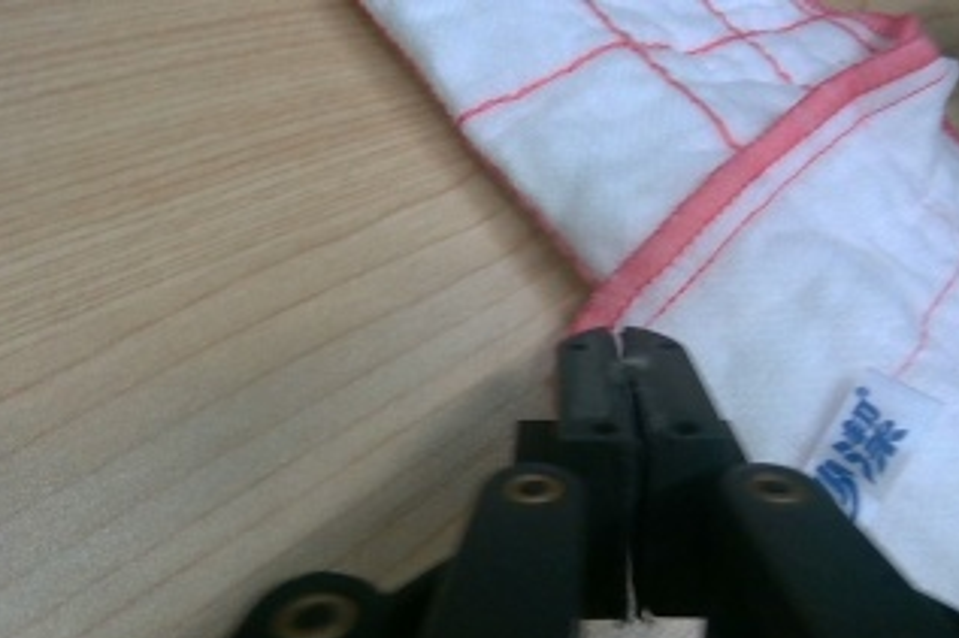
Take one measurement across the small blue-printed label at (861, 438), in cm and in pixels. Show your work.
Actual size ≈ 1.2 cm
Endpoints: (832, 419), (903, 465)
Size in the image = √((903 - 832)² + (465 - 419)²) = 85 px
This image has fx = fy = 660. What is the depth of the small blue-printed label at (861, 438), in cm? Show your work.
Depth = focal length × actual size / size in the image = 660 × 1.2 / 85 = 9.3 cm
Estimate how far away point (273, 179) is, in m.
0.123
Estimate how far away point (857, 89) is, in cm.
14.0
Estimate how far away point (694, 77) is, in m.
0.141
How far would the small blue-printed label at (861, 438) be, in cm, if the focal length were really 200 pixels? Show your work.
Depth = focal length × actual size / size in the image = 200 × 1.2 / 85 = 2.8 cm
